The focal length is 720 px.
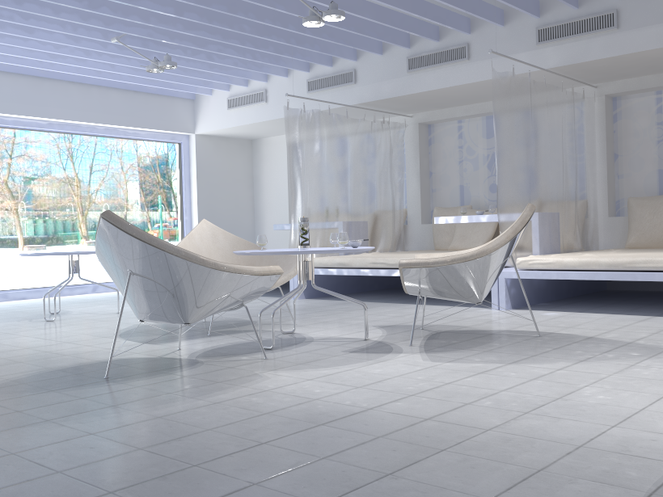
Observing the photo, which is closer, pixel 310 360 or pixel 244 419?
pixel 244 419

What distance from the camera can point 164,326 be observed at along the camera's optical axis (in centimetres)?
510

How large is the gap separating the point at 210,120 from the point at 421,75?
333 cm

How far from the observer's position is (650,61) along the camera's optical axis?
236 inches

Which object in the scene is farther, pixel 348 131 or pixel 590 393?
pixel 348 131

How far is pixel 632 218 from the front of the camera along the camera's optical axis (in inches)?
259

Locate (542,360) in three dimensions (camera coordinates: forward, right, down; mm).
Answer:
(3309, 981, 521)

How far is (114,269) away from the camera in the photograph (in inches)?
136

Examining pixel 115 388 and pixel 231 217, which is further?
pixel 231 217

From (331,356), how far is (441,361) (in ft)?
1.87

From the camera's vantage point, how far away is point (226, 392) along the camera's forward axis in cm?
288

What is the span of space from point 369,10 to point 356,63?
1506mm

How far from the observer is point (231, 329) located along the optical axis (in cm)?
484

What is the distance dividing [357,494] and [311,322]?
3.34m

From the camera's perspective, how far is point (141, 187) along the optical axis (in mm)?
10962

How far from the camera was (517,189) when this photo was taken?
223 inches

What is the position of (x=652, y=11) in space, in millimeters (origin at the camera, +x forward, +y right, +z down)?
(5550, 2531, -1865)

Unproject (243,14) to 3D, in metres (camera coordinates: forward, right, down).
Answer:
(5.98, -0.73, -1.96)

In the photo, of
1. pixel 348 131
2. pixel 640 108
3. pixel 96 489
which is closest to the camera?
pixel 96 489

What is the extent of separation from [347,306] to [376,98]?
249 cm

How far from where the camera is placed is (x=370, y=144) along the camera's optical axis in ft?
25.6

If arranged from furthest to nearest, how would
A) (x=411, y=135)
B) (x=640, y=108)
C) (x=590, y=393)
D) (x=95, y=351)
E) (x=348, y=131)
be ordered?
(x=411, y=135) > (x=348, y=131) > (x=640, y=108) > (x=95, y=351) > (x=590, y=393)

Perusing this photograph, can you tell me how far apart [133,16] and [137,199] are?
5.20 m
